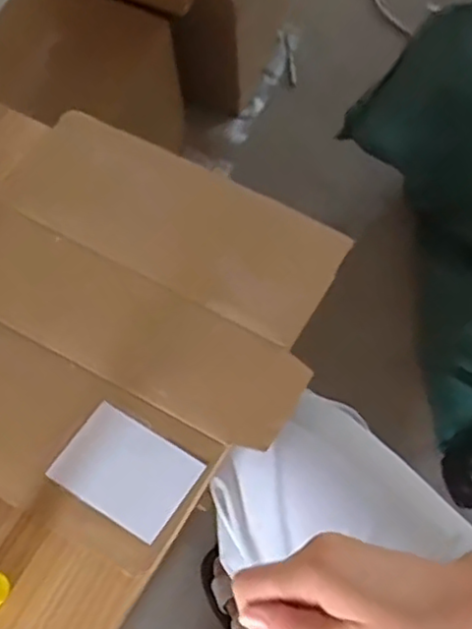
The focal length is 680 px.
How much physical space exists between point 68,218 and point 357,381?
0.754 m

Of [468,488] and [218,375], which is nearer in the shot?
[218,375]

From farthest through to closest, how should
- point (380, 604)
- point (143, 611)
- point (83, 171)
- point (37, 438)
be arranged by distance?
1. point (143, 611)
2. point (83, 171)
3. point (37, 438)
4. point (380, 604)

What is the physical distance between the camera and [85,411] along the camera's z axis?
59.9cm

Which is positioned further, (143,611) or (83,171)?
(143,611)

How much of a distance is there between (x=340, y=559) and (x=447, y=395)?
30.74 inches

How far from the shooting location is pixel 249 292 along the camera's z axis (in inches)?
25.27

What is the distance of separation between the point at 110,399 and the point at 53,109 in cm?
99.5

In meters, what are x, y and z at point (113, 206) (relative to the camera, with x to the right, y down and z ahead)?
(-0.116, -0.098, 0.694)

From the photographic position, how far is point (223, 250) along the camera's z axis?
2.162 feet

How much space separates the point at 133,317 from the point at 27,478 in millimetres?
171

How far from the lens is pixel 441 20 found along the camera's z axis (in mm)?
1106

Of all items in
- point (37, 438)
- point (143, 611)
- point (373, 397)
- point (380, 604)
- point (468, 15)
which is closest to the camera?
point (380, 604)

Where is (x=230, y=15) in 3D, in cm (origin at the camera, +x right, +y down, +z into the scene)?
(-0.4, -49.6, 127.3)

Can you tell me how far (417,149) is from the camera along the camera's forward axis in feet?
3.819

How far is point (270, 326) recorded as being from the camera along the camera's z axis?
0.625 metres

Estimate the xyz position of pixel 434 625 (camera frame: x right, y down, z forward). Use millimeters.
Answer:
(100, 156, 317)

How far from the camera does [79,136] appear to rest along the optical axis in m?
0.740

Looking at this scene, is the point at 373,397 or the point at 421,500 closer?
the point at 421,500

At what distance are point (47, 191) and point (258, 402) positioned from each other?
30.4 centimetres

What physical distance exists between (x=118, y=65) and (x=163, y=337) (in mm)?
869

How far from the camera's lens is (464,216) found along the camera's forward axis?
3.817 ft

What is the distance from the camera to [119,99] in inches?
54.76
